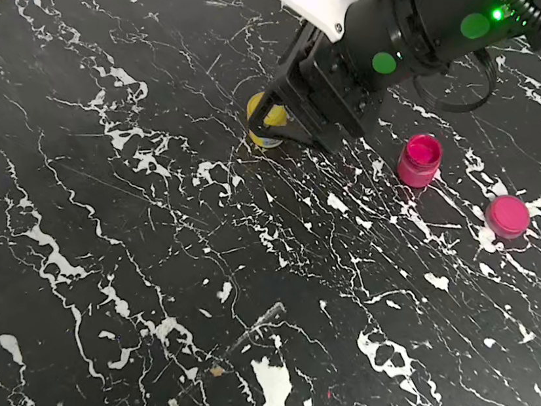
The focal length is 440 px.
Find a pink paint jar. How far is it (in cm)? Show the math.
Position in the image: (418, 158)
Edge pixels: (408, 186), (433, 136)
Apparent span = sqrt((433 - 408)^2 + (186 - 136)^2) = 56 px
Real span ≈ 4.5 cm
Distance from the camera = focal length * real span / apparent span = 440 * 4.5 / 56 = 35.4 cm
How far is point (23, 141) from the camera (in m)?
0.38
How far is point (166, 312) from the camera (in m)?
0.32
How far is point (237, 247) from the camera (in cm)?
34.8
